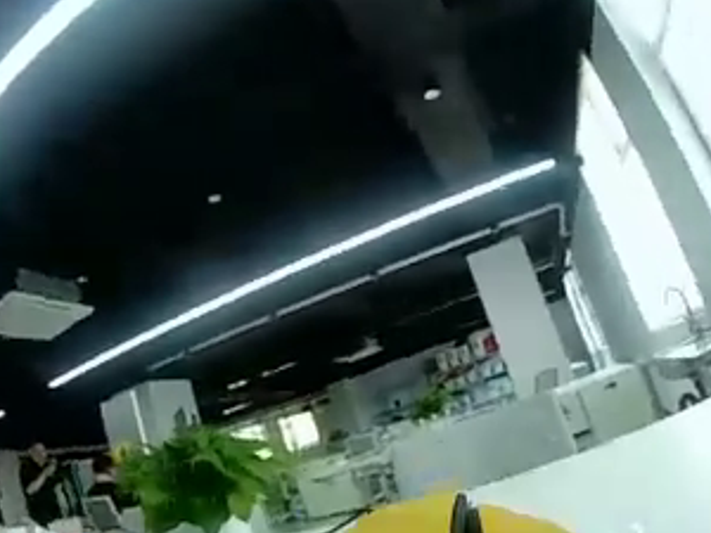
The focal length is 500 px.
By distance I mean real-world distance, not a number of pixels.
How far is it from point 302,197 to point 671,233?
2.496m

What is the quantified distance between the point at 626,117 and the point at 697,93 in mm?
703

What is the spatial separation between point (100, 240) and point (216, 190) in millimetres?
1032

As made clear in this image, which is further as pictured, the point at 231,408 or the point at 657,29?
the point at 231,408

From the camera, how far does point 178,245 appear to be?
12.348ft

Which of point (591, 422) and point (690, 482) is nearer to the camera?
point (690, 482)

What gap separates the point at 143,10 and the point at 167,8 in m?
0.116

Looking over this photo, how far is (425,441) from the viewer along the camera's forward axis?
3.944ft

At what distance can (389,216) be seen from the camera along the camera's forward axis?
4.159 m

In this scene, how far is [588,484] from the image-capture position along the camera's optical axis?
69.0cm

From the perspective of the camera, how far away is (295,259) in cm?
441.2

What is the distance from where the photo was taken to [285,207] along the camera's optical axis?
145.83 inches

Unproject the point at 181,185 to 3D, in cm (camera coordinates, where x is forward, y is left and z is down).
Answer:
(318.1, 117.9, -51.3)

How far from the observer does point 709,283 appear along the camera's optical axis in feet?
6.360

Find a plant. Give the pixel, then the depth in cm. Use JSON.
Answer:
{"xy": [190, 493], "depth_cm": 85.6}

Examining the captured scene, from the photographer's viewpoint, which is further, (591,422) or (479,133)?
(479,133)

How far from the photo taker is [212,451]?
0.893 meters

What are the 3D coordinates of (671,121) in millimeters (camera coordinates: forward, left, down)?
(1825, -1356, -654)
